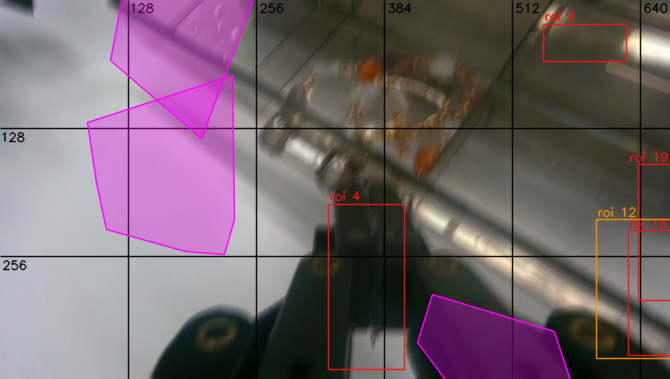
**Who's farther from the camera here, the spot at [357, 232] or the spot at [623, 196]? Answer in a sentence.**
The spot at [623, 196] is further away.

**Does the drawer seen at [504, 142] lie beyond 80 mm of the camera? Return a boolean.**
true

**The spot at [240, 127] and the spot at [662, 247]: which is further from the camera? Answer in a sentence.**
The spot at [240, 127] is farther.

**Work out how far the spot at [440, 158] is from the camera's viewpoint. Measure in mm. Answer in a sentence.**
That's 152 mm.

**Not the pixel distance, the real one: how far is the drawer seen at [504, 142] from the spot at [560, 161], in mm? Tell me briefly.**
About 23 mm.

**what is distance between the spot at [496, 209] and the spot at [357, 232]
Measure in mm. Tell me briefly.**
Just about 91 mm.

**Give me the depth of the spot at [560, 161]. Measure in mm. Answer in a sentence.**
It's roughly 146 mm from the lens.

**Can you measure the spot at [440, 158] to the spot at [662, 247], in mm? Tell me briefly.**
Close to 87 mm.

